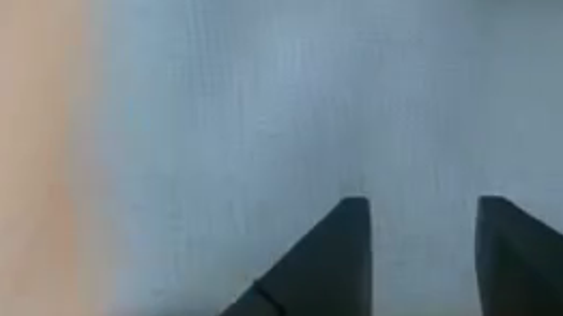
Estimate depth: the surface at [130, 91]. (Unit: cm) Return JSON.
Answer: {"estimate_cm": 16.2}
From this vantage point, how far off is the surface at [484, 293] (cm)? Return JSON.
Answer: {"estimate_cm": 9.8}
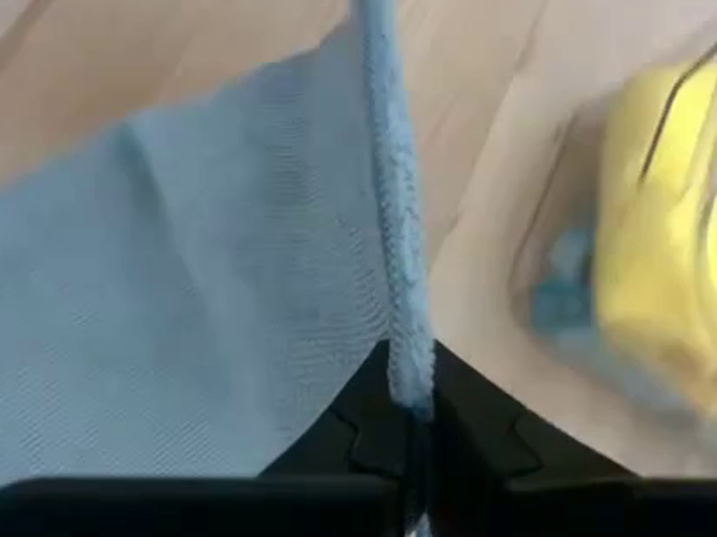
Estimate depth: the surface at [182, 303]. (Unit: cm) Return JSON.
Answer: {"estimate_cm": 20.7}
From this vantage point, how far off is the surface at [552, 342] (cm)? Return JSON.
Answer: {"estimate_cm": 28.6}
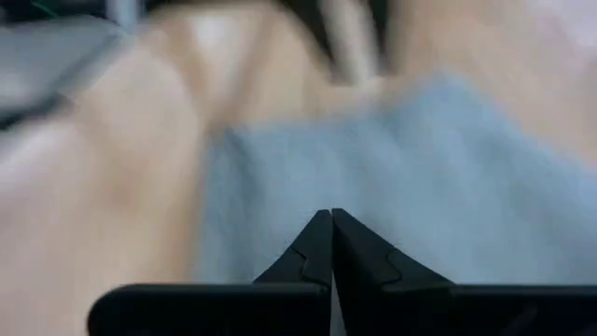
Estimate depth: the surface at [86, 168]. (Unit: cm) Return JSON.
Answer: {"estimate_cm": 18.7}
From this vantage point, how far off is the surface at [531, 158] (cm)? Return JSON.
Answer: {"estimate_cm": 14.3}
